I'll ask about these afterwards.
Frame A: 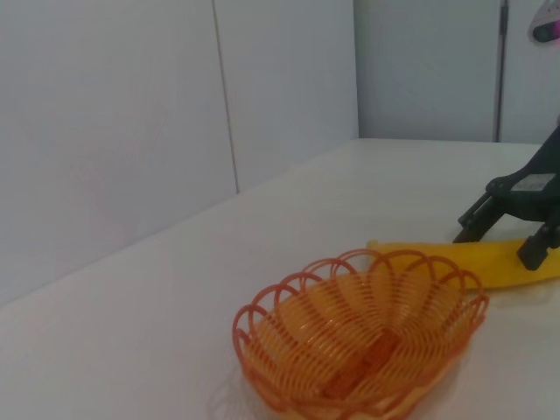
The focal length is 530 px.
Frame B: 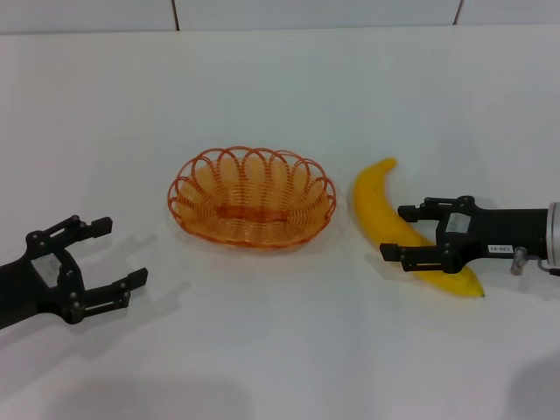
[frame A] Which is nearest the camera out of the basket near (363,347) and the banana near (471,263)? The basket is the nearer one.
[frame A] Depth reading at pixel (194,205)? Roughly 65.9 cm.
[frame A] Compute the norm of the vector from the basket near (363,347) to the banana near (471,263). Straight line: 12.6 cm.
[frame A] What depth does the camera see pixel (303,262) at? Maybe 50.3 cm.
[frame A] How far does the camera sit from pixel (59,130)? That's 49.9 cm.
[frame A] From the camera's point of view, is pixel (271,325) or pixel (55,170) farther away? I'd go with pixel (55,170).
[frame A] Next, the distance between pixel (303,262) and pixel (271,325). The distance is about 16.2 cm.
